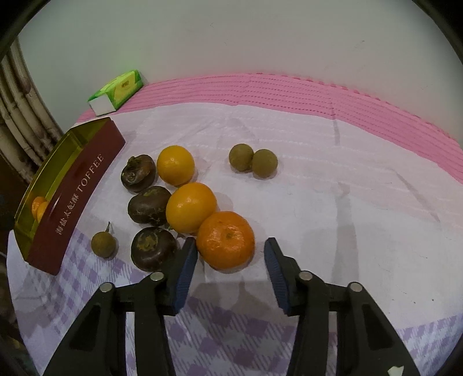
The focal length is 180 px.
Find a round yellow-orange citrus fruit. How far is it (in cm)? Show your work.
Location: (193, 201)
Edges: (171, 226), (207, 186)
Size in the image = √((207 - 171)² + (226 - 186)²) = 54 px
True size ≈ 3.9 cm
Depth = focal length · true size / size in the image = 180 · 3.9 / 54 = 13.0 cm
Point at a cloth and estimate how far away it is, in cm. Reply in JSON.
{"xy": [352, 204], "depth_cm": 13.3}
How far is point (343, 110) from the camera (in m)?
0.212
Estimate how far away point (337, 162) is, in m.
0.161
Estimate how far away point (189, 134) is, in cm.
21.3
